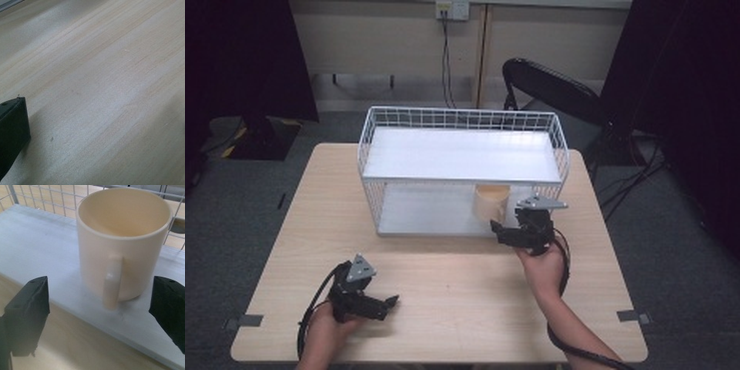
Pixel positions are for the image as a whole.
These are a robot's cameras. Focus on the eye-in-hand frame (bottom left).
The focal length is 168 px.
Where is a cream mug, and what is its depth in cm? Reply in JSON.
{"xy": [122, 243], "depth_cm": 12.3}
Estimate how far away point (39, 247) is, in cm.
26.0
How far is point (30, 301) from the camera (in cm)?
7.7
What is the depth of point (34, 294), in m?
0.082
